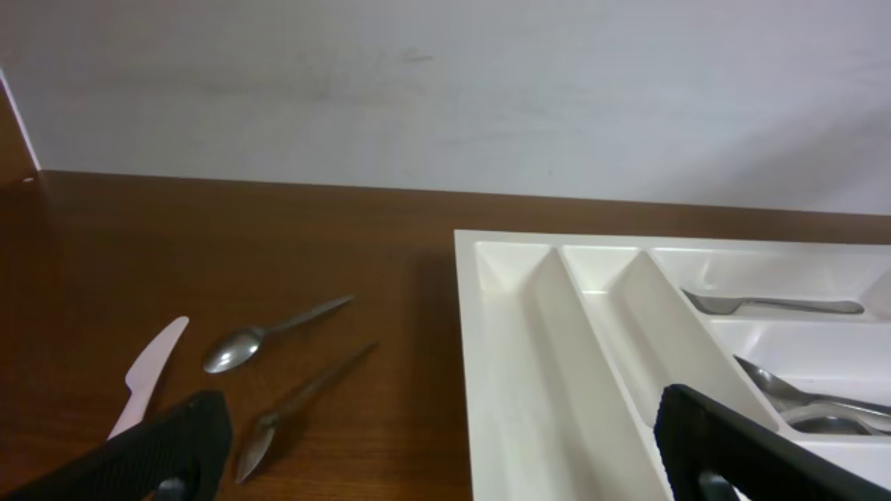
How far apart are the fingertips and the tray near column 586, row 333?
Roughly 10.0 inches.
Determine if the end effector, advanced 20 inches along its pointing direction, would still be short of the metal spoon near column 237, row 348. Yes or no?
No.
How far do the arm's fingertips sit from the white plastic knife?
Roughly 12.2 inches.
From the wrist camera, does the metal spoon near column 237, row 348 show up left or right of the gripper?
Left.
